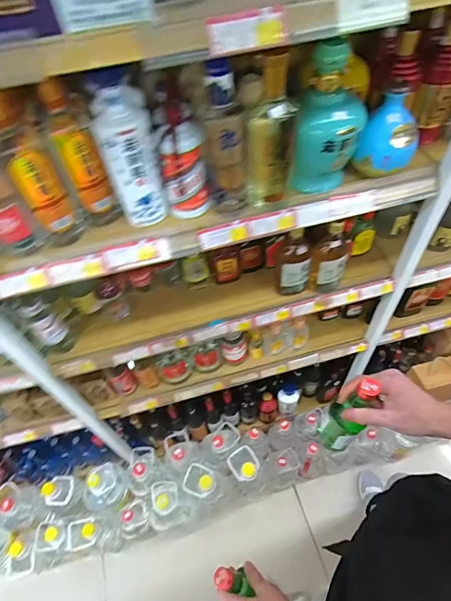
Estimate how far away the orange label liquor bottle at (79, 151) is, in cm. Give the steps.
Endpoints: (44, 81), (109, 223)
Physical span ≈ 25.9 cm
Apparent span = √((109 − 44)² + (223 − 81)²) = 156 px
Focal length ≈ 360 px
Distance = focal length × physical span ÷ apparent span = 360 × 25.9 ÷ 156 = 59.8 cm
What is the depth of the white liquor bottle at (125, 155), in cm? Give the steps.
Endpoints: (112, 86), (142, 227)
Physical span ≈ 23.5 cm
Apparent span = √((142 − 112)² + (227 − 86)²) = 144 px
Distance = focal length × physical span ÷ apparent span = 360 × 23.5 ÷ 144 = 58.8 cm
